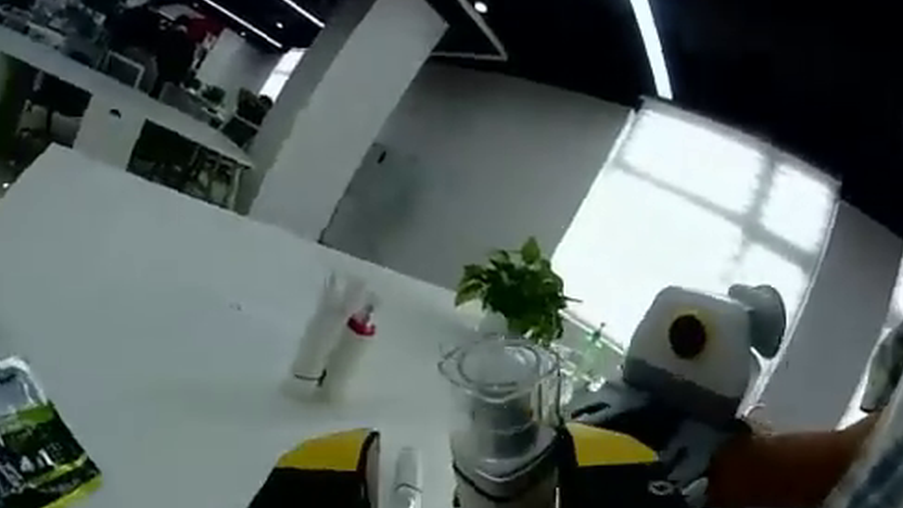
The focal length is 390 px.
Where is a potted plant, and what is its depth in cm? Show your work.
Position in the image: (516, 284)
Endpoints: (467, 266), (568, 301)
Span in the image = sqrt((568 - 467)**2 + (301 - 266)**2) = 107 px
Actual span ~ 36.1 cm
Depth = focal length * actual span / span in the image = 390 * 36.1 / 107 = 131.6 cm
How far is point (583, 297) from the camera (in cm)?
258.5
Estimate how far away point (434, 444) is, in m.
0.55
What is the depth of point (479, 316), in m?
1.71
